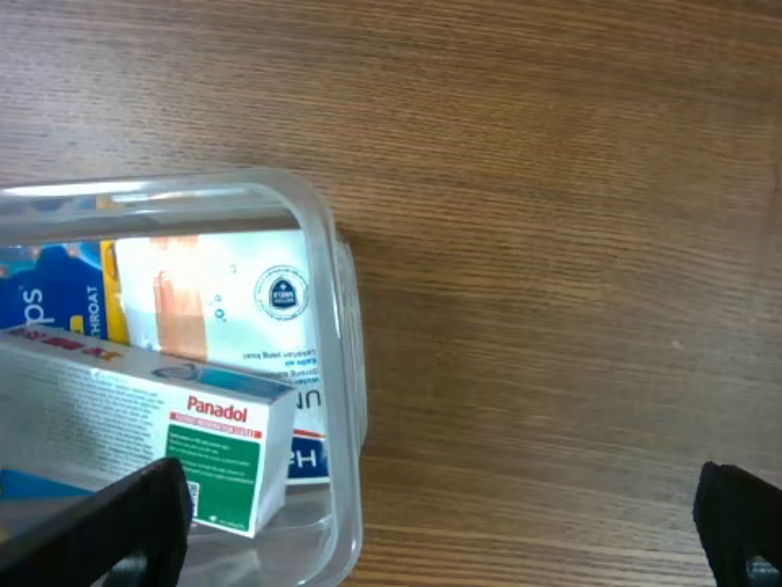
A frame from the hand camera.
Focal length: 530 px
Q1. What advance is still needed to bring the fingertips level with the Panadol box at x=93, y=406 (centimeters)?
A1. 7.9 centimeters

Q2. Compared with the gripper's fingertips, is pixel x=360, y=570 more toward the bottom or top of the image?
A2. bottom

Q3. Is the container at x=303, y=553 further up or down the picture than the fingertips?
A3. down

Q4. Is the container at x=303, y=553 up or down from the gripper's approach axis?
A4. down

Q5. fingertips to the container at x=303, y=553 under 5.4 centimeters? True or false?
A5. false

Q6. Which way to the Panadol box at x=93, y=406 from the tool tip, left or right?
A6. left

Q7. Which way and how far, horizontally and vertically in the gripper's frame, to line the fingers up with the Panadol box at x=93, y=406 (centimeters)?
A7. left 12.9 centimeters, down 4.3 centimeters

